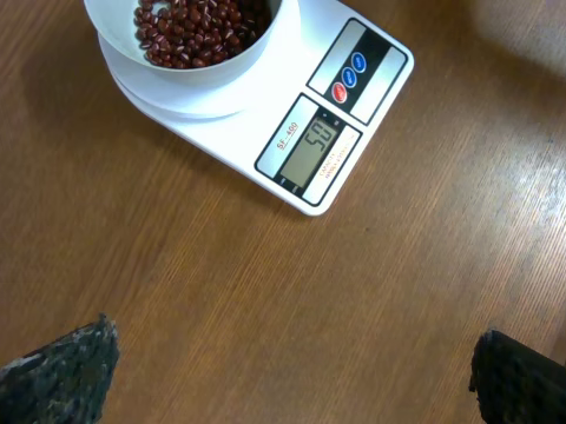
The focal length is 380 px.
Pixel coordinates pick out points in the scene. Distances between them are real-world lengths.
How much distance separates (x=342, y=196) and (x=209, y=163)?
4.19 inches

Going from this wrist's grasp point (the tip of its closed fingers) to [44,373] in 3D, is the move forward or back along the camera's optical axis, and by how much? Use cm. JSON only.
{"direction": "back", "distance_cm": 2.4}

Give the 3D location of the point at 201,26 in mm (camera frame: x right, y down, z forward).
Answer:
(-55, -125, 260)

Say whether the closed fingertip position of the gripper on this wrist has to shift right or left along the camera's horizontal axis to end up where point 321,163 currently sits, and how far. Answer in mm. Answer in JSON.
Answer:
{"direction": "right", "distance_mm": 25}

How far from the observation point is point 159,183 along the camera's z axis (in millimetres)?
299

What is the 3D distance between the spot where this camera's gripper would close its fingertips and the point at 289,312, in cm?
19.4

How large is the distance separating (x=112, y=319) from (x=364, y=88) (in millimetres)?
255

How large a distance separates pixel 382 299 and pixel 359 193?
8.3cm

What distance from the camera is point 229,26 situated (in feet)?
0.85

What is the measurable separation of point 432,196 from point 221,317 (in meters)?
0.19

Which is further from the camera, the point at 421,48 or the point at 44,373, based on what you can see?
the point at 421,48

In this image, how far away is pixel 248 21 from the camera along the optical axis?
0.26m

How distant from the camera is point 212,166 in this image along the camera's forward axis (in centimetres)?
30.0

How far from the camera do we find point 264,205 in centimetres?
29.6

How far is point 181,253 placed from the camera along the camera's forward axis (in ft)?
0.95

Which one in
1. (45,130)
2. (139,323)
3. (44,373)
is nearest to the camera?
(44,373)

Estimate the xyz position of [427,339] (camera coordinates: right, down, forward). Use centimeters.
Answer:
(10.8, 9.6, 28.1)

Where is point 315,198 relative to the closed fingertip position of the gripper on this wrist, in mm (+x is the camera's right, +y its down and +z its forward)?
(20, -44, 184)

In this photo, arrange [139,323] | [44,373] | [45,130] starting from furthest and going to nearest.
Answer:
[45,130] → [139,323] → [44,373]

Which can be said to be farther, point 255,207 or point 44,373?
point 255,207

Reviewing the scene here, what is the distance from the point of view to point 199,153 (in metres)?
0.30

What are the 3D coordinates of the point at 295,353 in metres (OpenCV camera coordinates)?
(0.009, 0.104, 0.281)

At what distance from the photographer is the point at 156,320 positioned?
0.28 meters

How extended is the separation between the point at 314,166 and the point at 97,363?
0.21m

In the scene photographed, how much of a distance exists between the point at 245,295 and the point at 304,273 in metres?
0.05

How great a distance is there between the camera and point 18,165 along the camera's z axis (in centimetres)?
30.2
